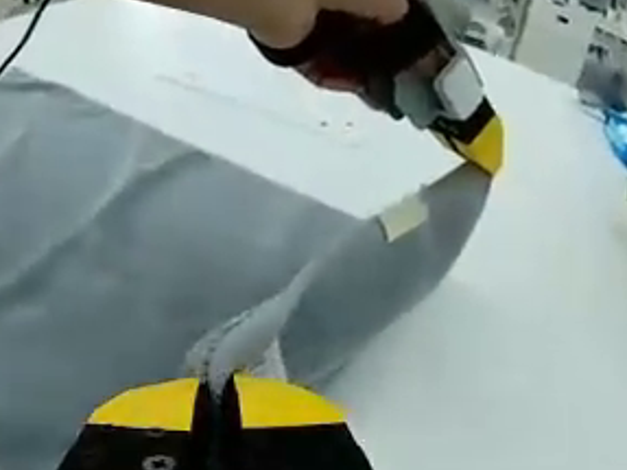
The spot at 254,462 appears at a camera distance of 8.0 cm.
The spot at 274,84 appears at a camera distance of 61.6 cm.
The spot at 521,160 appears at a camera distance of 58.8 cm.
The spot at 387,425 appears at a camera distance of 28.4 cm.
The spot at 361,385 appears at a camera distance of 30.2 cm.
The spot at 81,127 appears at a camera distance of 45.4 cm.
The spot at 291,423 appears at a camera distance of 9.5 cm.
